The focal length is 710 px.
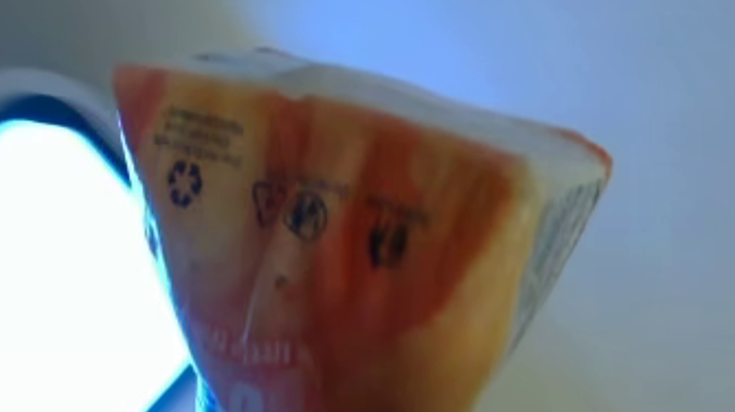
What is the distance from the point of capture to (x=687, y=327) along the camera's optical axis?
20.2cm

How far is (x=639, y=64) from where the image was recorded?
0.168 metres

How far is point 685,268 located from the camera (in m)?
0.192

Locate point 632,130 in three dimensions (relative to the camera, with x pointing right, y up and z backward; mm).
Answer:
(65, 18, -177)

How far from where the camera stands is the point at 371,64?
0.187m

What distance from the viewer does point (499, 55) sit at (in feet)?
0.578

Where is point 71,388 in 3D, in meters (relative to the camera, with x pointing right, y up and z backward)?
(-0.063, -0.039, -0.147)

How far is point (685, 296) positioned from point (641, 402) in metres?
0.044

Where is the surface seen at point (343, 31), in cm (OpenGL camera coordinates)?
(-0.6, 4.5, -18.4)

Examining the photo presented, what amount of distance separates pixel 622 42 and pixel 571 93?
0.65 inches

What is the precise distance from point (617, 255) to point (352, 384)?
13.9 cm

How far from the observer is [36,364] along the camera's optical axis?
0.144 meters

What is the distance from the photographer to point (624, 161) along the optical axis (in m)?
0.182

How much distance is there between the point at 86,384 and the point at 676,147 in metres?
0.148

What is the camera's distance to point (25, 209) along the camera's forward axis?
15.2 centimetres

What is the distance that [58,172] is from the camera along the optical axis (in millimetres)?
158
